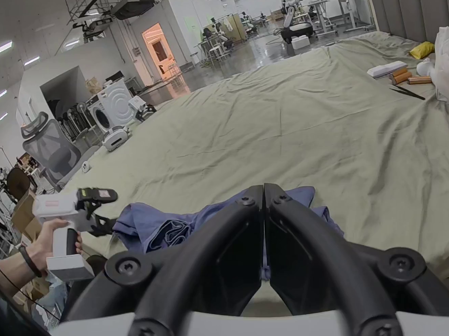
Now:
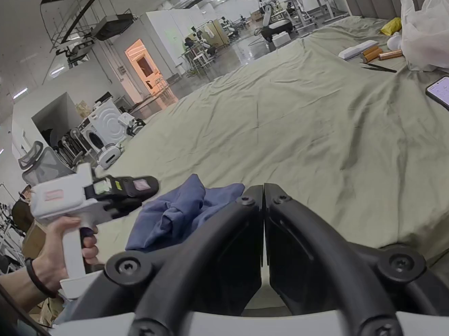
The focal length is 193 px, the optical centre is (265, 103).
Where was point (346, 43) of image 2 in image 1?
[374, 60]
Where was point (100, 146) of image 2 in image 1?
[106, 125]
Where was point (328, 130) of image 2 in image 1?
[356, 151]
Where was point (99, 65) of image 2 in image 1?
[114, 43]
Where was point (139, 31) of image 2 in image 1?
[158, 15]
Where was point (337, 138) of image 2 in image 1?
[365, 161]
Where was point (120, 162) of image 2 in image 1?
[126, 147]
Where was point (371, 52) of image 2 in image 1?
[400, 74]
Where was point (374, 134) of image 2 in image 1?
[402, 162]
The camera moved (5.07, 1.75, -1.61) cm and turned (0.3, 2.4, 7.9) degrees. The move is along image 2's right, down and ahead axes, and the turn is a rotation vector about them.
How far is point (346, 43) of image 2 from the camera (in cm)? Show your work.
Match in image 1: (374, 60)
Lens distortion: too large to triangulate
Depth ≈ 70.6 cm
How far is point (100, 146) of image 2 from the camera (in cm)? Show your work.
Match in image 1: (106, 125)
Lens distortion: too large to triangulate
Depth ≈ 222.6 cm
